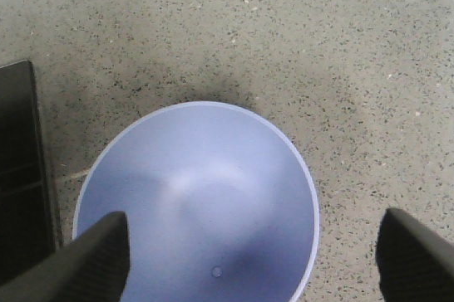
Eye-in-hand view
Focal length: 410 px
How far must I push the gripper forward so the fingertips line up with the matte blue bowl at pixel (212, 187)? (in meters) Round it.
approximately 0.18 meters

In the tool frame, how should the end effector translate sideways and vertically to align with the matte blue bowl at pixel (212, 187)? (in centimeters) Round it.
3 centimeters to the left, 8 centimeters down

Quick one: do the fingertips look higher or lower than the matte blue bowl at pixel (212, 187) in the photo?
lower

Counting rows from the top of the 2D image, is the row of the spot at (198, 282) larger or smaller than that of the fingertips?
larger

